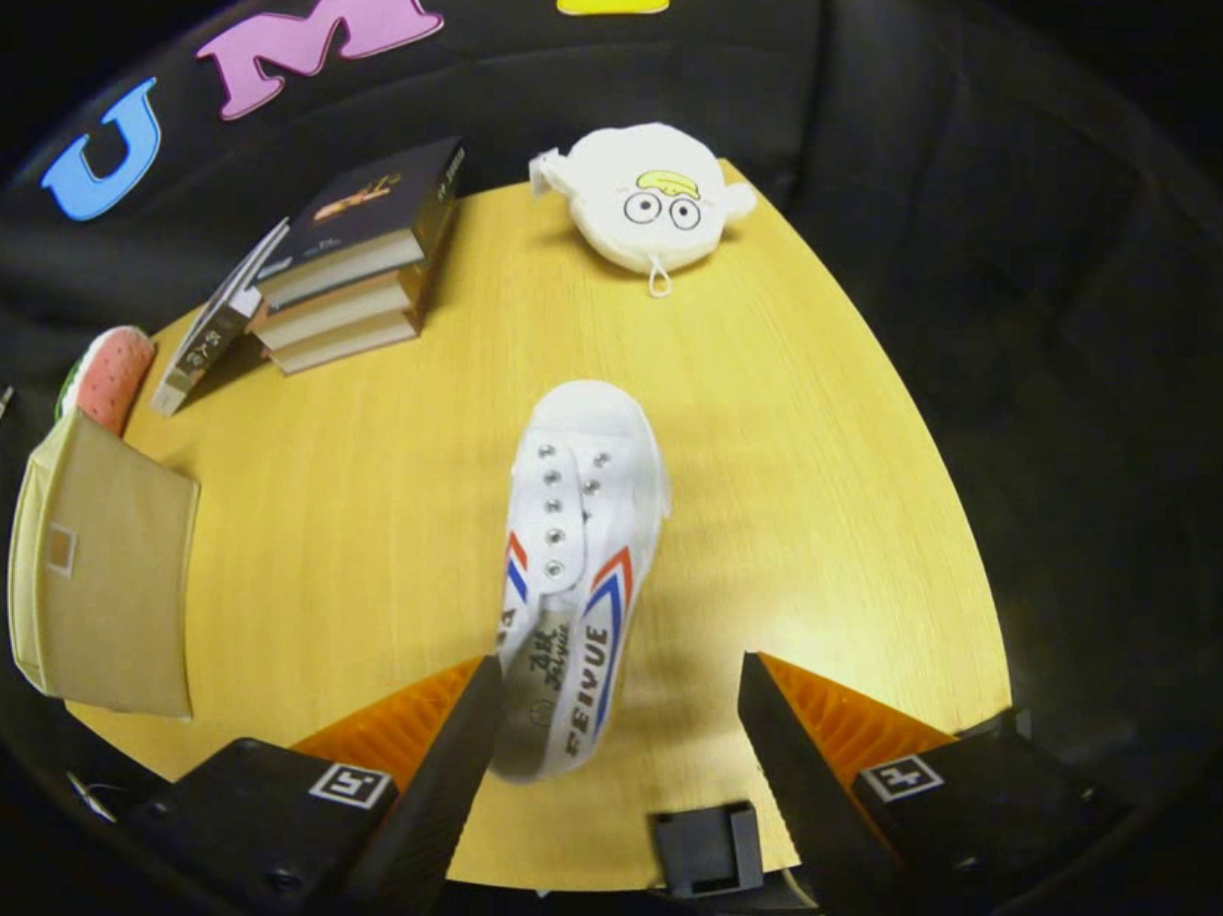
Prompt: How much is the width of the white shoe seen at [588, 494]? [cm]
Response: 6.9

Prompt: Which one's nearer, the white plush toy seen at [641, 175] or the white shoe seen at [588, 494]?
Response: white shoe

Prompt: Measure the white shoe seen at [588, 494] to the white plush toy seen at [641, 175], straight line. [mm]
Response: 300

